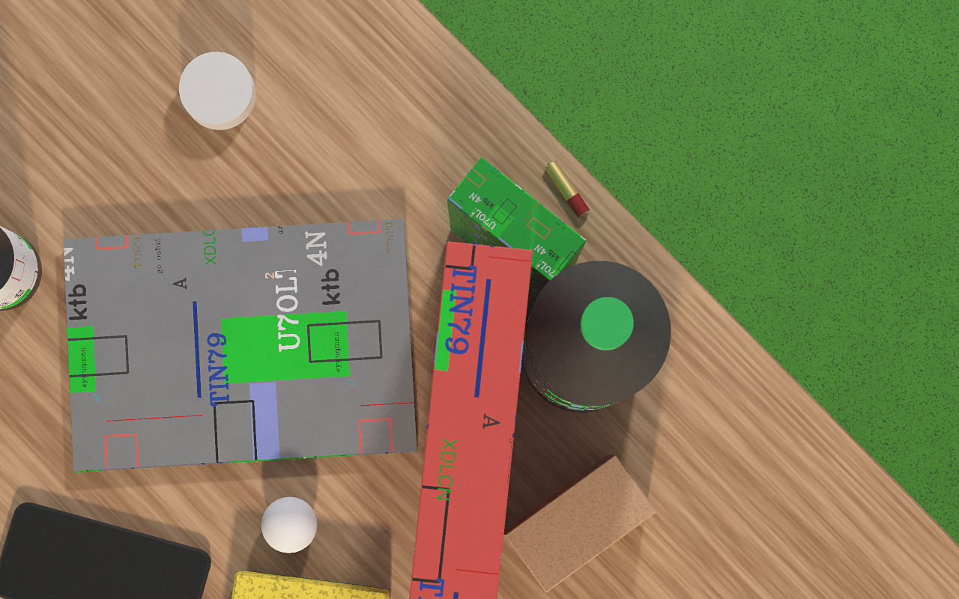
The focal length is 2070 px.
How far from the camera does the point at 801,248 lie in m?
2.304

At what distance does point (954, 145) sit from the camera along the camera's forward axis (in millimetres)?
2314

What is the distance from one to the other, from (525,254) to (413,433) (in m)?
0.301

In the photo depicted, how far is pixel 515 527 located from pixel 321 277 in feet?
0.785

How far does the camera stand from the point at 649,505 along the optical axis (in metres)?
1.405

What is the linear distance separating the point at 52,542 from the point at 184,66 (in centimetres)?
36.0

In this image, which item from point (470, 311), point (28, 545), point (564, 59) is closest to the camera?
point (470, 311)

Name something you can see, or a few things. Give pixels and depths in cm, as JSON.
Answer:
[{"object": "box", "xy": [512, 222], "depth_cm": 134.1}]

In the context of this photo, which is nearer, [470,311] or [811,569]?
[470,311]

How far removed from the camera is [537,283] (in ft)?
4.616

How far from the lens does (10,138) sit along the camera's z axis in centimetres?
151.9

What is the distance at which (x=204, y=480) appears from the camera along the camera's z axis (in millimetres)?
1499

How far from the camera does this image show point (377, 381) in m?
1.492

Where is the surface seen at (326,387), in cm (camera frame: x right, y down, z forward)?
(-11.0, 6.3, 149.2)

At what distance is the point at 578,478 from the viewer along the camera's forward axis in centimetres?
144.1

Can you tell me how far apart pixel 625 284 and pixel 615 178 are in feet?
3.508

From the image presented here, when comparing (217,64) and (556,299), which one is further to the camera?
(217,64)

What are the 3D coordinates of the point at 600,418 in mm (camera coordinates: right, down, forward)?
(88, 86, 1503)
